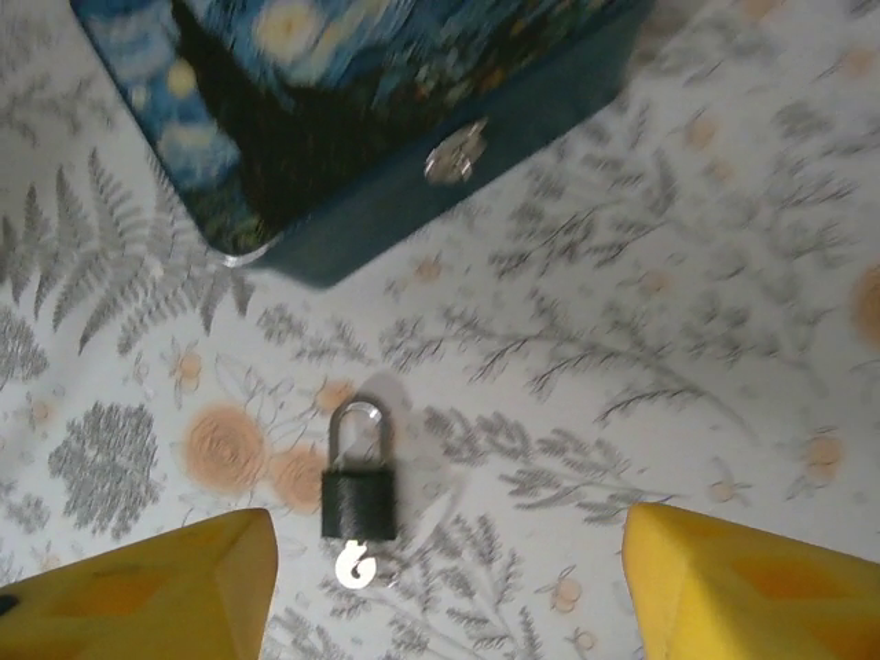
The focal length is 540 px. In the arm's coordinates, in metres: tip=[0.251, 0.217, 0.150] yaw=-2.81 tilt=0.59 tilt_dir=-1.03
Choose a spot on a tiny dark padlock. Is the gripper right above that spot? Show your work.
Tiny dark padlock: pixel (359, 498)
Going straight down, the gripper lands at: (491, 456)
Gap right in the picture ≈ -0.054 m
Gap up in the picture ≈ -0.015 m
Picture right, in the arm's axes = (cos(yaw), sin(yaw)) = (cos(-2.81), sin(-2.81)) = (-0.946, -0.326)
Picture up, in the arm's axes = (-sin(yaw), cos(yaw)) = (0.326, -0.946)
Move = gap right × picture right + gap up × picture up = -0.054 × (-0.946, -0.326) + (-0.015) × (0.326, -0.946) = (0.046, 0.032) m
New position = tip + move = (0.251, 0.217) + (0.046, 0.032) = (0.297, 0.249) m
Distance to move = √(0.046² + 0.032²) = 0.056 m
Lined up (within 0.02 m)? 0.056 ≥ 0.02, so no
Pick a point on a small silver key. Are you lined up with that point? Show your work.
Small silver key: pixel (354, 564)
Going straight down, the gripper lands at: (491, 456)
Gap right in the picture ≈ -0.060 m
Gap up in the picture ≈ -0.045 m
Picture right, in the arm's axes = (cos(yaw), sin(yaw)) = (cos(-2.81), sin(-2.81)) = (-0.946, -0.326)
Picture up, in the arm's axes = (-sin(yaw), cos(yaw)) = (0.326, -0.946)
Move = gap right × picture right + gap up × picture up = -0.060 × (-0.946, -0.326) + (-0.045) × (0.326, -0.946) = (0.042, 0.062) m
New position = tip + move = (0.251, 0.217) + (0.042, 0.062) = (0.293, 0.279) m
Distance to move = √(0.042² + 0.062²) = 0.075 m
Lined up (within 0.02 m)? 0.075 ≥ 0.02, so no
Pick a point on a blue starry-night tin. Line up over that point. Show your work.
Blue starry-night tin: pixel (344, 110)
Going straight down, the gripper lands at: (491, 456)
Gap right in the picture ≈ -0.040 m
Gap up in the picture ≈ 0.115 m
Picture right, in the arm's axes = (cos(yaw), sin(yaw)) = (cos(-2.81), sin(-2.81)) = (-0.946, -0.326)
Picture up, in the arm's axes = (-sin(yaw), cos(yaw)) = (0.326, -0.946)
Move = gap right × picture right + gap up × picture up = -0.040 × (-0.946, -0.326) + 0.115 × (0.326, -0.946) = (0.075, -0.096) m
New position = tip + move = (0.251, 0.217) + (0.075, -0.096) = (0.326, 0.121) m
Distance to move = √(0.075² + (-0.096)²) = 0.122 m
Already lined up (within 0.02 m)? 0.122 ≥ 0.02, so no
